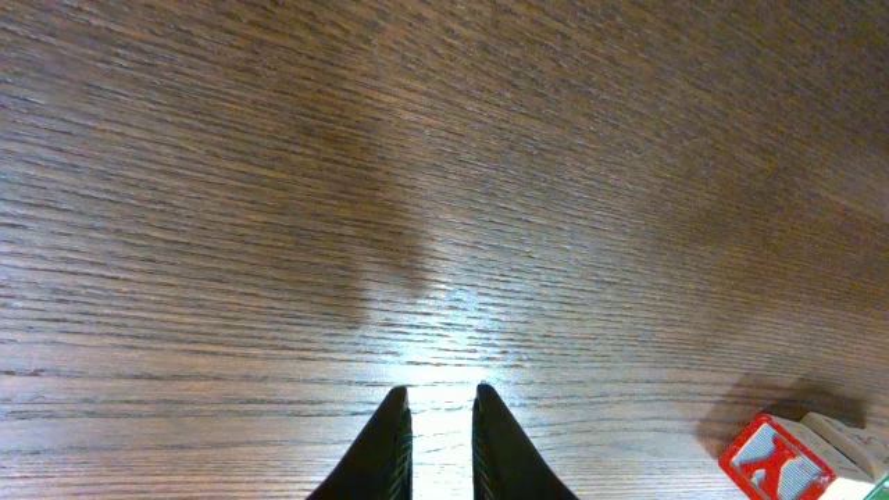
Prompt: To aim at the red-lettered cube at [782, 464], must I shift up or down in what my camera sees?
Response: down

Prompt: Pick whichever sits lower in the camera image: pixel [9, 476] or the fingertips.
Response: pixel [9, 476]

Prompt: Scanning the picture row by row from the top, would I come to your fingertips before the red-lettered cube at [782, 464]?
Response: yes

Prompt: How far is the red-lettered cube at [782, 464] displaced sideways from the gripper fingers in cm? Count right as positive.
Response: +12.8

